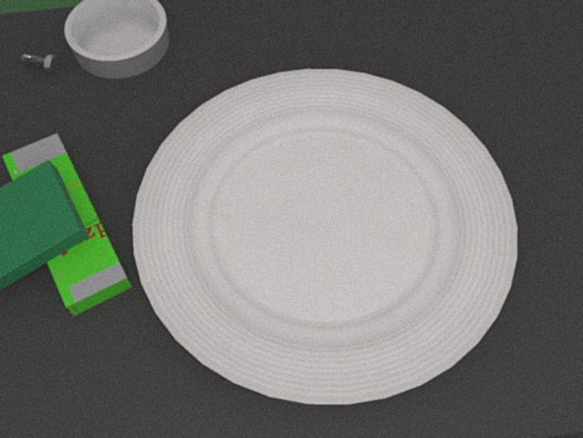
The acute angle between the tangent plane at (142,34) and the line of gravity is 90 deg.
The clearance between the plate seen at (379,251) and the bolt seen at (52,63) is 10.5cm.
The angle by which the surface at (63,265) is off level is 0 deg.
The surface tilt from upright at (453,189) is 76 deg.
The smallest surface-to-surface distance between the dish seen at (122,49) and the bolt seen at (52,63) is 1.1cm.
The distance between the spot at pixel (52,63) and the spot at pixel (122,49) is 4.7cm.
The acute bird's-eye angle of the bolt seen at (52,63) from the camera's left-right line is 14 deg.
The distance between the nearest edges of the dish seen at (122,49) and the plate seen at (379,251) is 5.8cm.
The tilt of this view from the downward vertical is 30 deg.
